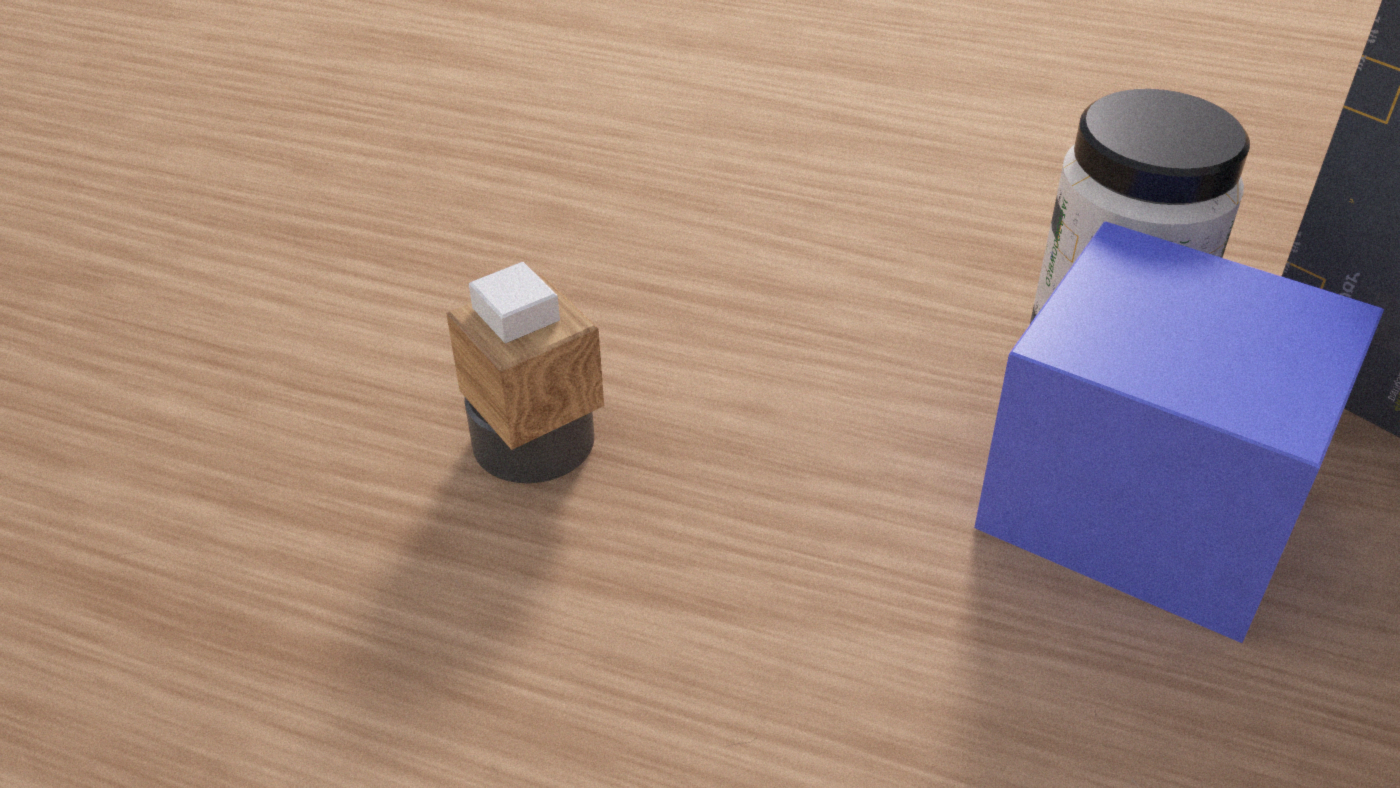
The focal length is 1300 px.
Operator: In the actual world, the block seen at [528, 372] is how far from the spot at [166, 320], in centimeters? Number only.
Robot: 20.7
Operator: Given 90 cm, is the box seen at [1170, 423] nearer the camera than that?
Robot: yep
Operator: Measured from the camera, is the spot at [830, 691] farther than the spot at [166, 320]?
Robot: nope
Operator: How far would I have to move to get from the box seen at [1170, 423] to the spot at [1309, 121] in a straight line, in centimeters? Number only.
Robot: 36.2
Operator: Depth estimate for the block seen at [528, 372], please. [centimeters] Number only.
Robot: 44.0
